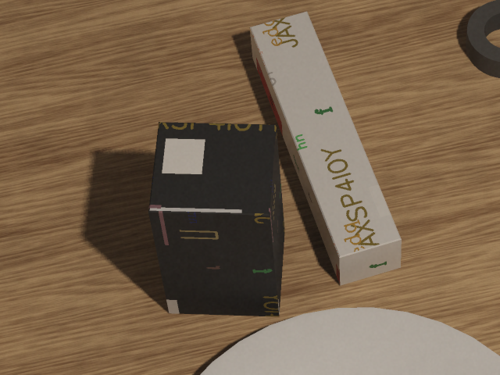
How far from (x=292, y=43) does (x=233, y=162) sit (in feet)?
0.603

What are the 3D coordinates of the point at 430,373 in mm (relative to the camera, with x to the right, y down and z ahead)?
(113, 117, 1105)

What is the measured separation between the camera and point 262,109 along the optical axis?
123.5 cm

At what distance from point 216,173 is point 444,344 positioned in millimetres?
187

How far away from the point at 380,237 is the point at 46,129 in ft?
0.860

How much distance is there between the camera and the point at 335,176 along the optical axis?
1.157 metres

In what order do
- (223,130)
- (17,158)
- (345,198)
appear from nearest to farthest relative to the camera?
(223,130), (345,198), (17,158)

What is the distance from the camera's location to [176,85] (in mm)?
1250

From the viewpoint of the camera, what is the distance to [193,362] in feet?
3.714

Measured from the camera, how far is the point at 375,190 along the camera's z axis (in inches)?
45.23

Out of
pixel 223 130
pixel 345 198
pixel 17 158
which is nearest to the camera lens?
pixel 223 130

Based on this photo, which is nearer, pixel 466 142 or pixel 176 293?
pixel 176 293

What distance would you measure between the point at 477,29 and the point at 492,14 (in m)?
0.017

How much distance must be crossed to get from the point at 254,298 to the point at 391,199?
0.129m

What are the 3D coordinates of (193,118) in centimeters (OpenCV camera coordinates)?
(-4.0, -4.9, 123.4)

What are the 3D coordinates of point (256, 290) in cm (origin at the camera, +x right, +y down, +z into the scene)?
(0.4, 6.5, 111.7)

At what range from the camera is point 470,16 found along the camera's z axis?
1.268 m

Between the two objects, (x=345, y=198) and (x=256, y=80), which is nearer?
(x=345, y=198)

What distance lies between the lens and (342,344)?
3.664ft

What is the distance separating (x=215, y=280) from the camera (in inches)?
43.66

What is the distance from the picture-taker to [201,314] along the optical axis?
1150 millimetres

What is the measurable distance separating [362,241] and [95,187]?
19.8 cm

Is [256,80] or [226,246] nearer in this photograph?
[226,246]
